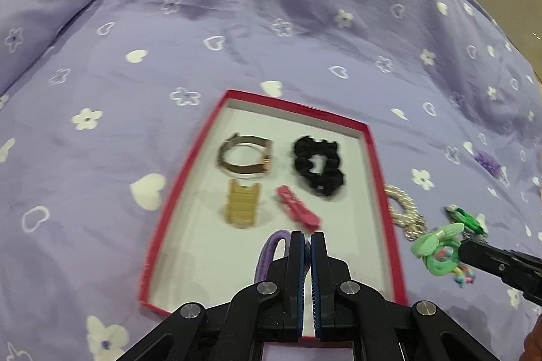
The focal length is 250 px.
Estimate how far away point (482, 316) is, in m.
0.208
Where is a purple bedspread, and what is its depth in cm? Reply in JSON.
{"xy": [209, 4], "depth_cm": 36.2}
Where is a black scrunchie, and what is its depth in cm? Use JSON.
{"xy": [324, 183], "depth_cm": 26.7}
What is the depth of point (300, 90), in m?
0.395
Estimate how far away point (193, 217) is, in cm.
20.8
